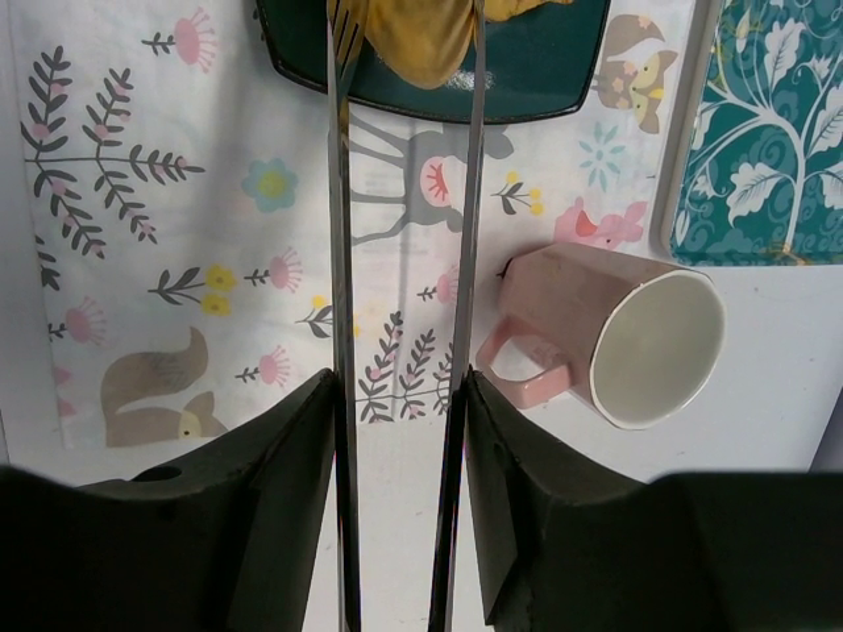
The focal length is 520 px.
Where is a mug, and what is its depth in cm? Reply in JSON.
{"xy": [656, 328], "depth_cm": 26.2}
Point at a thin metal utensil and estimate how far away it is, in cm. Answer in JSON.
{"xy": [349, 26], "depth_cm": 20.4}
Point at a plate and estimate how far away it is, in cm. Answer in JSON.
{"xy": [543, 52], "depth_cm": 26.9}
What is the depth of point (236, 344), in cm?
28.0
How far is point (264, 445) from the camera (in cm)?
8.9
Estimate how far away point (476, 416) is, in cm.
11.6
